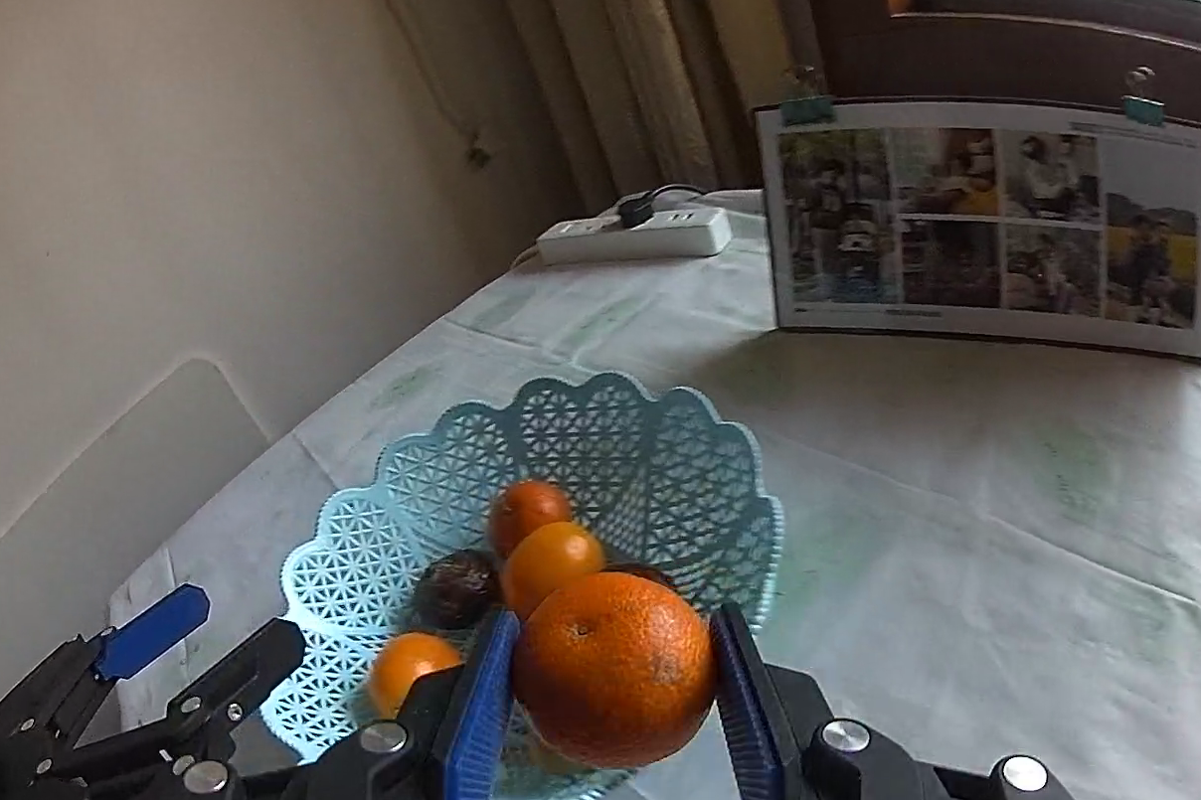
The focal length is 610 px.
Q: Thinking about the blue basket at column 666, row 479, would the large orange at column 610, row 659 need to go farther away from the camera or closer to the camera to end up in the same spot?
A. farther B. closer
A: A.
Q: Would the gripper, opening to 2.7 inches, be too small for the large orange at column 610, row 659?
A. Yes B. No
A: B.
Q: Should the blue basket at column 666, row 479 go down or up in the frame in order to reach the large orange at column 610, row 659?
A. down B. up
A: A.
